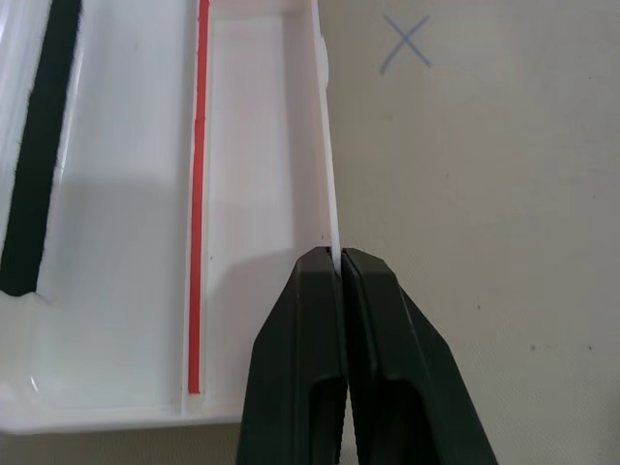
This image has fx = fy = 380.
Pixel [129, 151] and pixel [114, 399] differ in depth, and the closer of them is pixel [114, 399].
Pixel [408, 82] and pixel [175, 289] differ in depth, and the closer of them is pixel [175, 289].
Pixel [15, 286] has a depth from the camera of 11 cm.
The distance separating pixel [408, 82] and pixel [15, 286] is roughly 14 cm.
Seen from the camera, pixel [232, 267] lies at a depth of 11 cm.
The image puts pixel [278, 269] at a depth of 11 cm.
